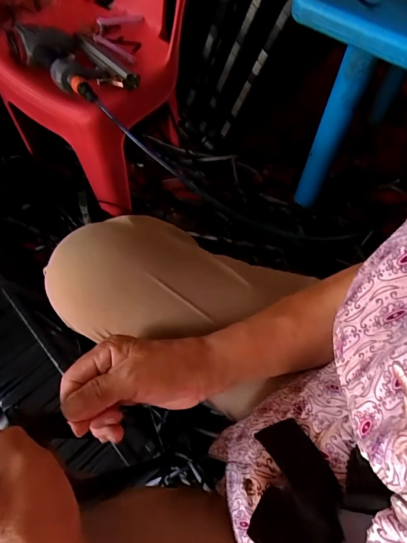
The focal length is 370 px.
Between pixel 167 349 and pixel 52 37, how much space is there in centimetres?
72.2

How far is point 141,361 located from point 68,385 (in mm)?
61

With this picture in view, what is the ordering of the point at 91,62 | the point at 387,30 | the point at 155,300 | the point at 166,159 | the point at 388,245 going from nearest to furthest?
the point at 388,245, the point at 155,300, the point at 387,30, the point at 91,62, the point at 166,159

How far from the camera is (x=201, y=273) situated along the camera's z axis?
34.8 cm

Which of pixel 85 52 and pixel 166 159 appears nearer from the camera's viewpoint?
pixel 85 52

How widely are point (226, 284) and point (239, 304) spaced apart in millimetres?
23

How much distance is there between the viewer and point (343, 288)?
1.078ft

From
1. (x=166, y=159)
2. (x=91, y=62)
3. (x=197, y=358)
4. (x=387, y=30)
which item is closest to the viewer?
(x=197, y=358)

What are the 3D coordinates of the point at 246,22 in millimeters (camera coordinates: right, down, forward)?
(85, -489, 727)

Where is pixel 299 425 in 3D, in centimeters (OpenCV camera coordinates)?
(6.6, 10.6, 25.4)

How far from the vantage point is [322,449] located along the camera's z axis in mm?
233

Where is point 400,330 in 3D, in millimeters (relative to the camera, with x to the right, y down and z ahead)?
(96, 29, 180)

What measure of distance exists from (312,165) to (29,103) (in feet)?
2.046

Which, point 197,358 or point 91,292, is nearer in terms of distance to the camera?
point 197,358

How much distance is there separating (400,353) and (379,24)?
589 millimetres

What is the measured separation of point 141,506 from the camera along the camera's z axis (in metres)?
0.306

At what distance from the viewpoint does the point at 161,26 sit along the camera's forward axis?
2.632ft

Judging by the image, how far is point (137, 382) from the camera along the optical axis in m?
0.280

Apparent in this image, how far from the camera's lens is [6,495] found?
7.16 inches

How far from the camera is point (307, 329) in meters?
0.315

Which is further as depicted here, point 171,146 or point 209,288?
point 171,146

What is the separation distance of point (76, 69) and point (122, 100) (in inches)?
3.76

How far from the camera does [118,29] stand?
2.883 feet
